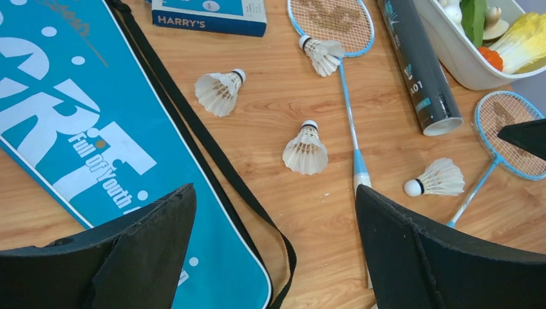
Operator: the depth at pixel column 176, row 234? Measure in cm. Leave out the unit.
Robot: 11.8
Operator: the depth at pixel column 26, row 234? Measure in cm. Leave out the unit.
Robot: 30.1
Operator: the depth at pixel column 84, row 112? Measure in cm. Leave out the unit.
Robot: 35.5
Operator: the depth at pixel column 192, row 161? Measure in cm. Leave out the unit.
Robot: 36.7
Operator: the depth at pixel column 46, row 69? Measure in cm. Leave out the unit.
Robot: 36.7
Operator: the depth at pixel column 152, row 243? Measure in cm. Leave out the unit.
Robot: 9.7
